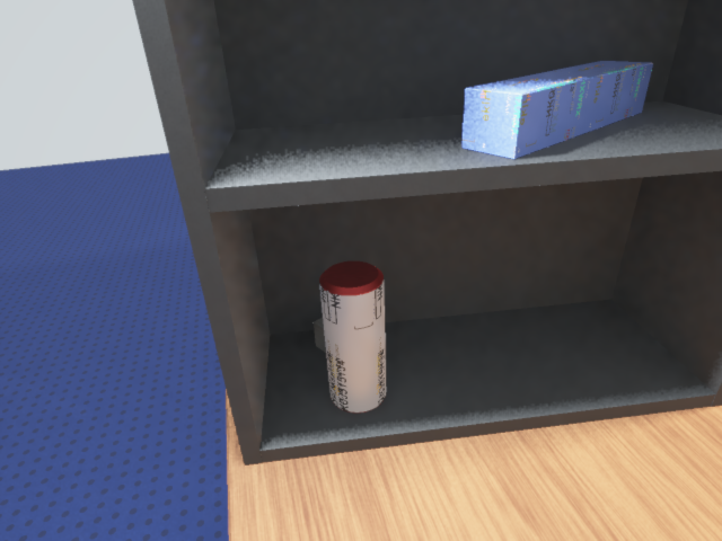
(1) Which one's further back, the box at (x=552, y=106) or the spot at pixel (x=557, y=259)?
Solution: the spot at pixel (x=557, y=259)
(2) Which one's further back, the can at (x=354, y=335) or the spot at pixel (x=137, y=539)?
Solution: the spot at pixel (x=137, y=539)
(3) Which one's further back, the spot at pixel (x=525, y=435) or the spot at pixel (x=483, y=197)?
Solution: the spot at pixel (x=483, y=197)
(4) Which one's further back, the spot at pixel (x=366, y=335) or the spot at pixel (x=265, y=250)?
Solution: the spot at pixel (x=265, y=250)
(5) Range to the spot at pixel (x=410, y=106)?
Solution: 0.437 m
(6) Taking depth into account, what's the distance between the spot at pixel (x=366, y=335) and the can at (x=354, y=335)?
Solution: 0.010 m
